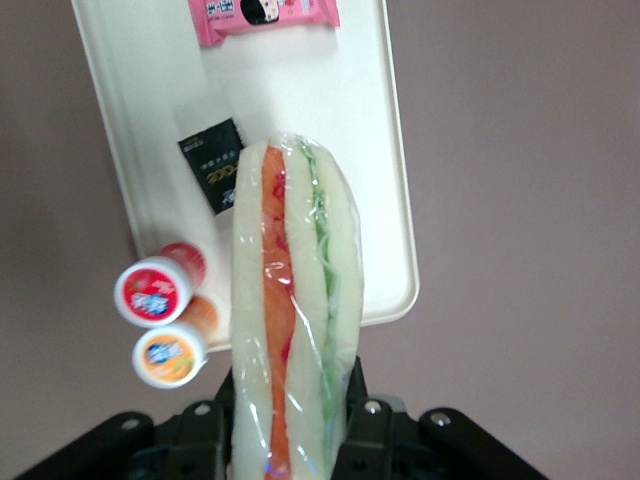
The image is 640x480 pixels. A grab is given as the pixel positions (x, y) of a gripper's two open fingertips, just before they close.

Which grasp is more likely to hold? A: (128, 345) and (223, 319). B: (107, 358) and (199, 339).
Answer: A

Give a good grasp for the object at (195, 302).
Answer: [[123, 322], [222, 305]]

